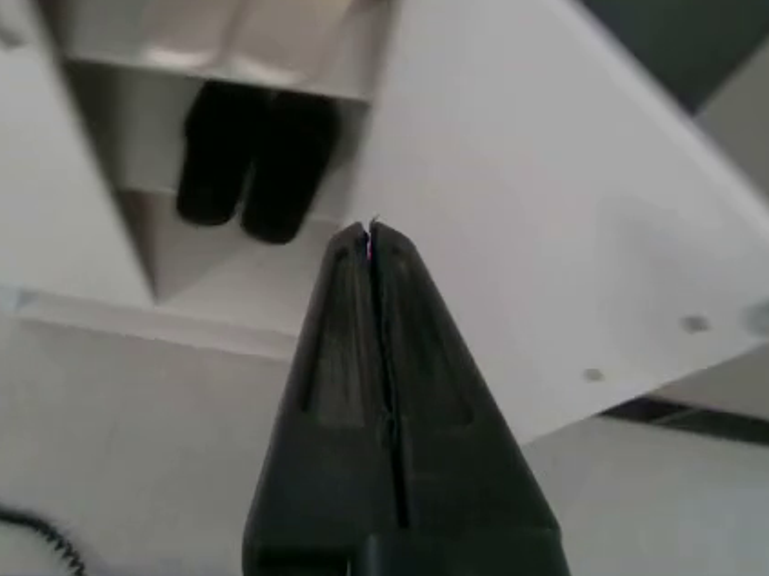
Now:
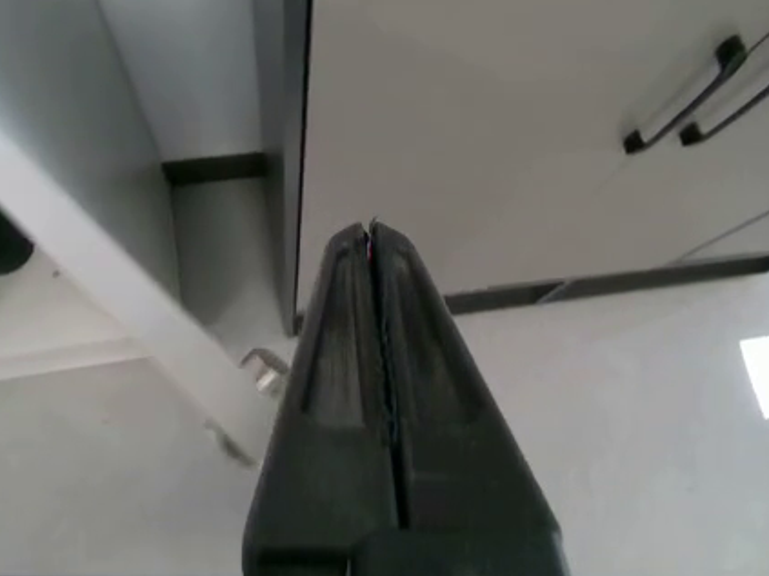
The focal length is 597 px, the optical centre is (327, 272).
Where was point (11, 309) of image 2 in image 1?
[215, 281]
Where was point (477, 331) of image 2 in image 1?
[590, 435]
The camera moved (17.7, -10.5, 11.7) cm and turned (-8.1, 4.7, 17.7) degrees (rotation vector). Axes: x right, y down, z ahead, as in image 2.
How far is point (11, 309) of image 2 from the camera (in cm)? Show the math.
In image 1: (215, 281)
Lens distortion: small
With the camera's turn undone = (215, 281) rotated by (8.1, -4.7, -17.7) degrees = (159, 239)
Disparity in x = 159 - 11 = 148 px
Pixels from centre = 159 - 327 = -168 px
Depth = (focal length · move right - pixels from centre · move ahead) / disparity = (597 · 17.7 - (-168) · 11.7) / 148 = (10566.9 - (-1965.6)) / 148 = 12532.5 / 148 = 84.7 cm
